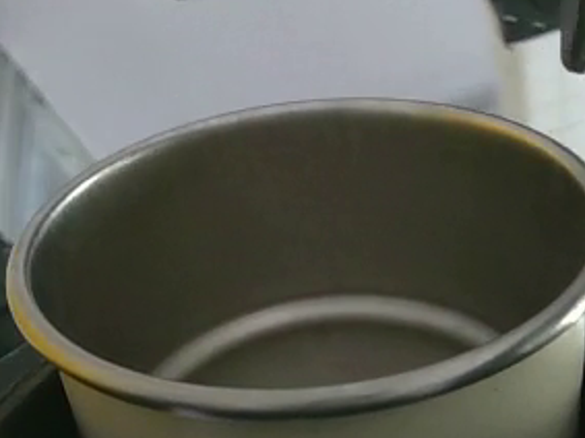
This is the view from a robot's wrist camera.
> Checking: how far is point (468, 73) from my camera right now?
about 887 mm
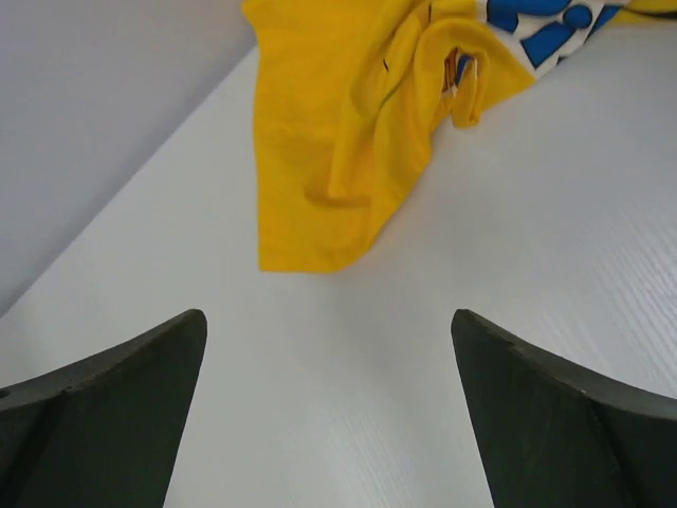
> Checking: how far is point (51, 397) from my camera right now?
about 71 mm
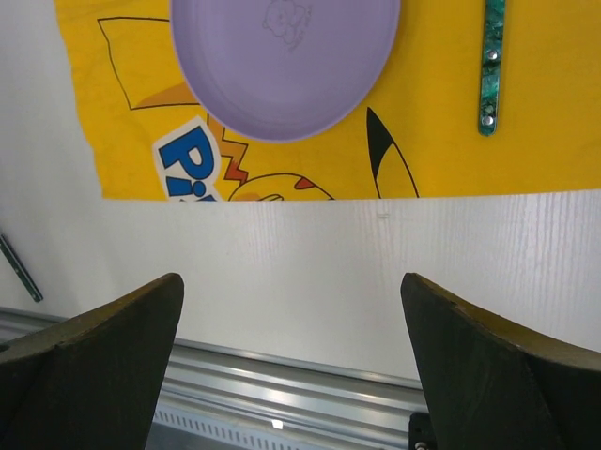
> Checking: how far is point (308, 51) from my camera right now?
about 310 mm
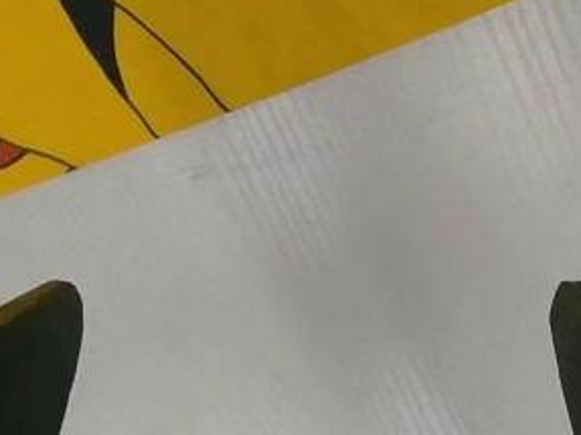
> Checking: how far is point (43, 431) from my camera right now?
about 133 mm
